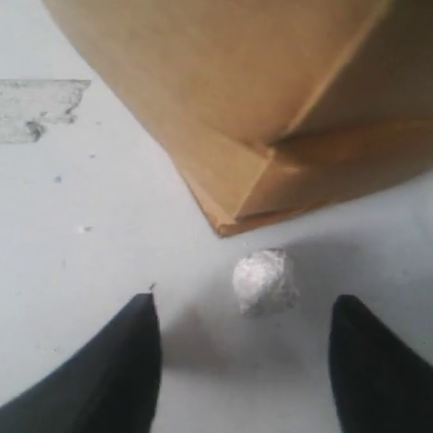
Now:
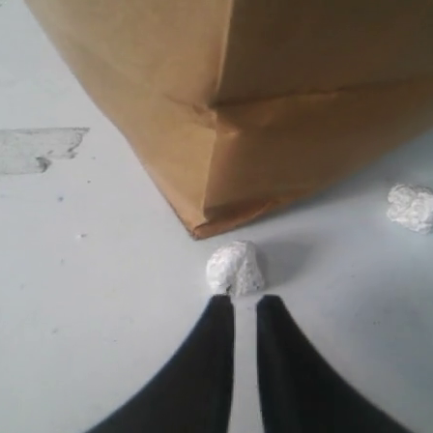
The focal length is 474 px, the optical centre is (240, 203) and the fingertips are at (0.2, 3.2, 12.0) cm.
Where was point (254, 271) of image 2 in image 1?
[290, 291]
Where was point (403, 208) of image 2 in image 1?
out of view
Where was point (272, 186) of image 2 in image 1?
[324, 197]
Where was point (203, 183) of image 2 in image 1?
[241, 198]
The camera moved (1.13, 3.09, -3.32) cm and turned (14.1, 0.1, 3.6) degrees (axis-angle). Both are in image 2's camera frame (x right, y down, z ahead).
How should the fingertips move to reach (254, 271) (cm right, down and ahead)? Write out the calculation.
Match in image 1: (290, 291)
Lens distortion: small
Corrected for the turn = (290, 291) rotated by (-14.1, -0.1, -3.6) degrees = (303, 416)
Parallax in y = 416 - 271 = 145 px
Pixels from centre = 416 - 203 = 213 px
Depth = (focal length × move down - pixels from centre × move ahead) / parallax = (474 × 3.09 - 213 × (-3.32)) / 145 = (1464.66 - (-707.16)) / 145 = 2171.82 / 145 = 15.0 cm
Right of the camera = (x - centre x) × depth / focal length = (254 - 240) × 15.0 / 474 = 0.4 cm
Down from the camera = (y - centre y) × depth / focal length = (271 - 203) × 15.0 / 474 = 2.2 cm
From the fingertips = (right, down, depth) - fingertips = (0.4, 2.2, 15.0) - (0.2, 3.2, 12.0) = (0.2, -1.0, 3.0) cm
Between the fingers? no
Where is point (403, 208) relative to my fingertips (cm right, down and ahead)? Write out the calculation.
Match in image 1: out of view, so can't triangulate
Depth ≈ 17.6 cm
Right of the camera = (x - centre x) × depth / focal length = (403 - 240) × 17.6 / 474 = 6.1 cm
Down from the camera = (y - centre y) × depth / focal length = (208 - 203) × 17.6 / 474 = 0.2 cm
From the fingertips = (right, down, depth) - fingertips = (6.1, 0.2, 17.6) - (0.2, 3.2, 12.0) = (5.9, -3.0, 5.6) cm
Between the fingers? no
